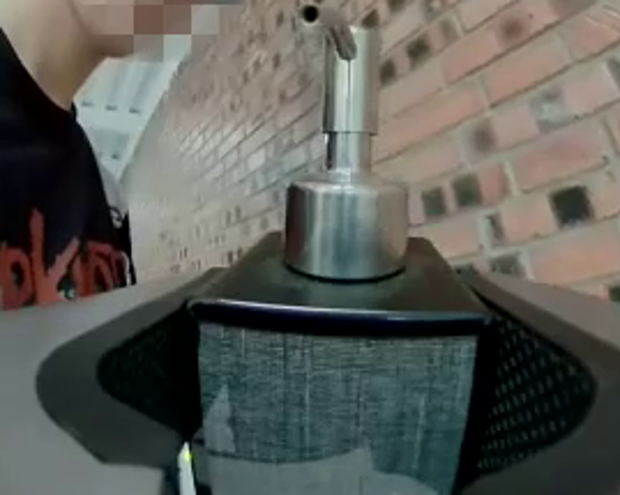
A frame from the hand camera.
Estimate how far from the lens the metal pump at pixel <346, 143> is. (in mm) 95 mm
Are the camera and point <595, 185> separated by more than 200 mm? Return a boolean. true
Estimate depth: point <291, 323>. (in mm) 91 mm
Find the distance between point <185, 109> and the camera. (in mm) 1556 mm
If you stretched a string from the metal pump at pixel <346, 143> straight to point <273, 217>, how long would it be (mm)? 814 mm
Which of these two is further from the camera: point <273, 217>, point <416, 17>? point <273, 217>
